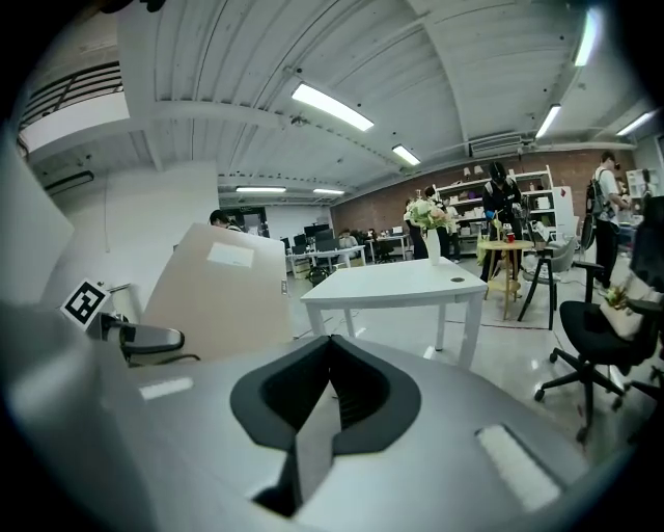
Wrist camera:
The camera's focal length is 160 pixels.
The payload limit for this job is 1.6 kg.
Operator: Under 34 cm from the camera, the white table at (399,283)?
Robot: No
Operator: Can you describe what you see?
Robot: My gripper is in front of a white table with a vase of flowers on it, in a large workspace with desks, office chairs, shelves and several people.
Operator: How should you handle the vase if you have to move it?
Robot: Grip gently and keep it upright
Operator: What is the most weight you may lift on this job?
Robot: 1.6 kg
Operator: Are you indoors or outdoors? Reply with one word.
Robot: Indoors
